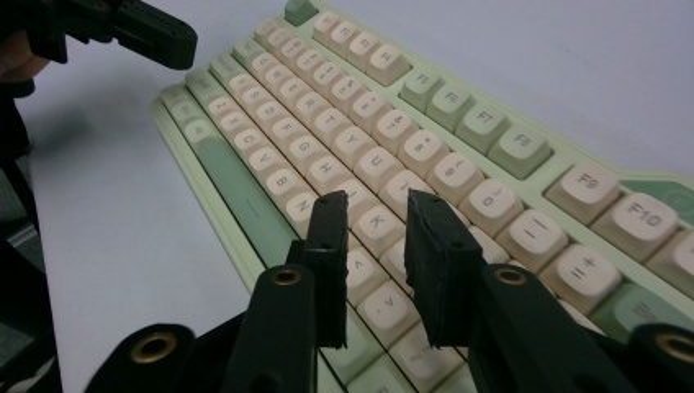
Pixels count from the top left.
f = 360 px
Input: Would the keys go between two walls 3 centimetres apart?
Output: yes
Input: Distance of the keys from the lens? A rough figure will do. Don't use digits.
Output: fourteen centimetres
